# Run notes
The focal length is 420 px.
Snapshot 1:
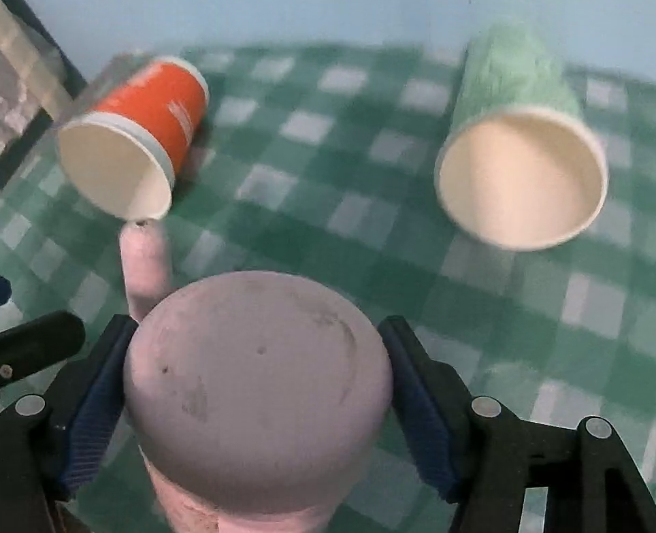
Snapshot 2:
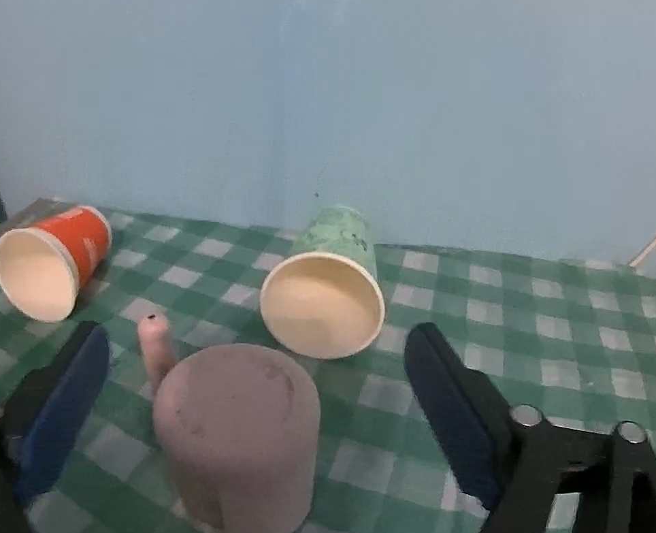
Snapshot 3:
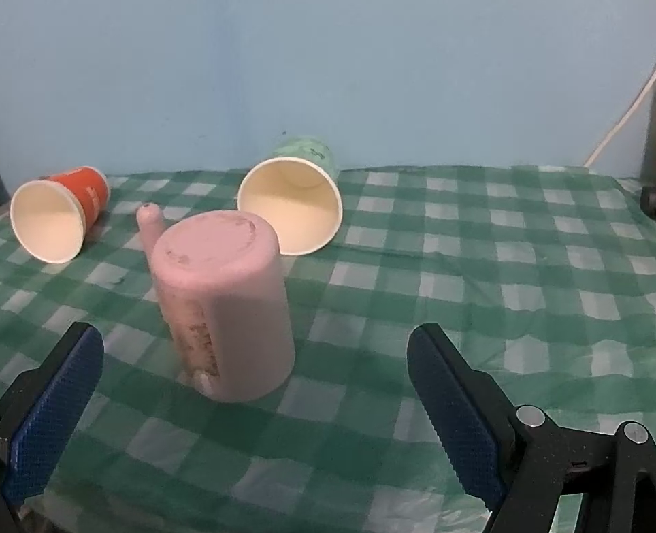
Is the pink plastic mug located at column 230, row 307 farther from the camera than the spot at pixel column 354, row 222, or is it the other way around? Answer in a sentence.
That would be the spot at pixel column 354, row 222.
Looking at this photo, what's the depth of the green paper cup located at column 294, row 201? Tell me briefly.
Depth: 40 cm.
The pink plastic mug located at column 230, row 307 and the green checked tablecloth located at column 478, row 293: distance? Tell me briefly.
Close to 20 cm.
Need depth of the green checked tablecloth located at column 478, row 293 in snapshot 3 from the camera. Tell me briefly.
Maybe 31 cm.
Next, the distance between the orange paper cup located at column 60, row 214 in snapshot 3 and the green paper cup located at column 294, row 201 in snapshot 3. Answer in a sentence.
It's about 25 cm.
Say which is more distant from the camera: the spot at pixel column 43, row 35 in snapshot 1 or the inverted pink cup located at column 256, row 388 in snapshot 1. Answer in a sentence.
The more distant is the spot at pixel column 43, row 35 in snapshot 1.
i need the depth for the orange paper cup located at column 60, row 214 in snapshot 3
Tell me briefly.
Somewhere near 37 cm.
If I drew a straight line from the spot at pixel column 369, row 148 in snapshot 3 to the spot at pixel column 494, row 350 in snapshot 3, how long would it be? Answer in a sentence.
The distance is about 30 cm.
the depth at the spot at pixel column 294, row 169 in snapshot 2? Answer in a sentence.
It's roughly 42 cm from the lens.
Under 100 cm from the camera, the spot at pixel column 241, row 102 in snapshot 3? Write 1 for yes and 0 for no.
1
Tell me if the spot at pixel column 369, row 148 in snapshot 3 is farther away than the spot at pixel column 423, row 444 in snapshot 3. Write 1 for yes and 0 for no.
1
